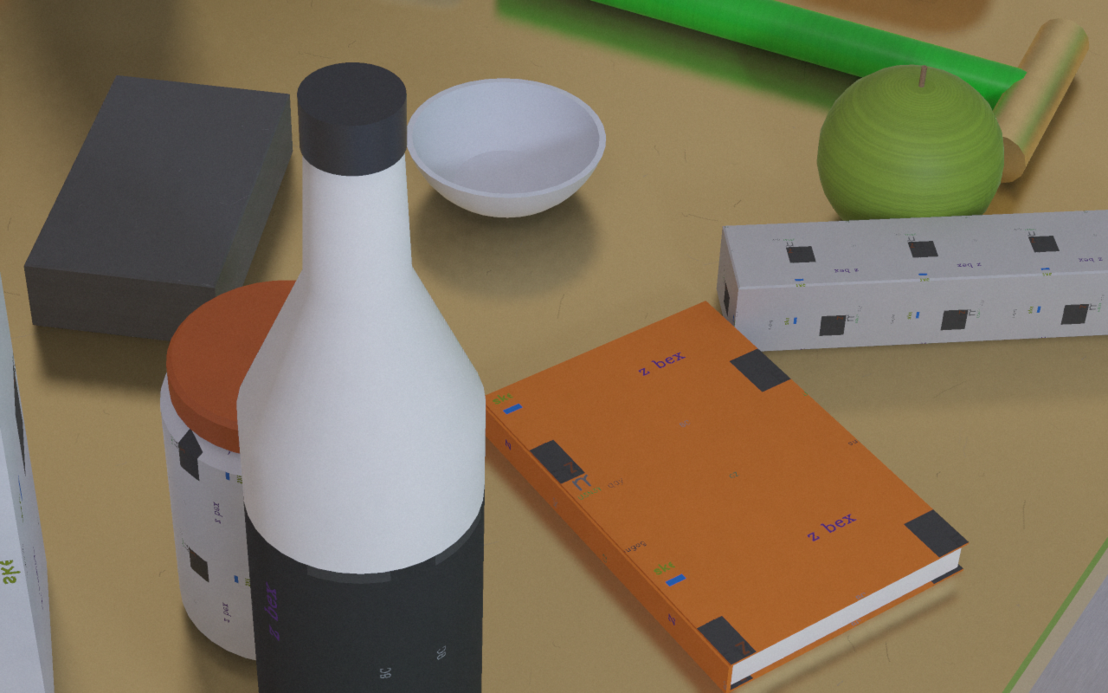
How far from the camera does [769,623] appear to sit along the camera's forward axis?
896 mm

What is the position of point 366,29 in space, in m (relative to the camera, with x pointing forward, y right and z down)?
(1.211, -0.095, -0.160)

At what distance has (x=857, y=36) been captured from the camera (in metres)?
1.177

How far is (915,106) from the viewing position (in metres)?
1.045

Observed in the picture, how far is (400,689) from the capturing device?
76.5 cm

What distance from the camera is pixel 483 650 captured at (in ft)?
2.961

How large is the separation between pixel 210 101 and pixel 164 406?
0.289 m

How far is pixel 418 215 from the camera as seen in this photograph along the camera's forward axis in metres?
1.099

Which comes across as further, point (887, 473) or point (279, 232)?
point (279, 232)

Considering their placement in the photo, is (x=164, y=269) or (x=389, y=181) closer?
(x=389, y=181)

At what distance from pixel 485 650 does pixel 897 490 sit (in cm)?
17.9

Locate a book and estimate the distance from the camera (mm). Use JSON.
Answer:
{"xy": [720, 493], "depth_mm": 947}

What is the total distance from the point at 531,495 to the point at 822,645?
0.445 feet

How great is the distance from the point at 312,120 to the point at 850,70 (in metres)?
0.582

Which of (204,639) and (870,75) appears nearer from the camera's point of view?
(204,639)

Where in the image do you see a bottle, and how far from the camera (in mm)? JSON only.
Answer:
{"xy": [362, 431], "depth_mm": 697}

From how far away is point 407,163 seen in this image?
112.9cm

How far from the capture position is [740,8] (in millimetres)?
1194

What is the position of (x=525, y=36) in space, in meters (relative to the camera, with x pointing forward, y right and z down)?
(1.211, -0.015, -0.157)
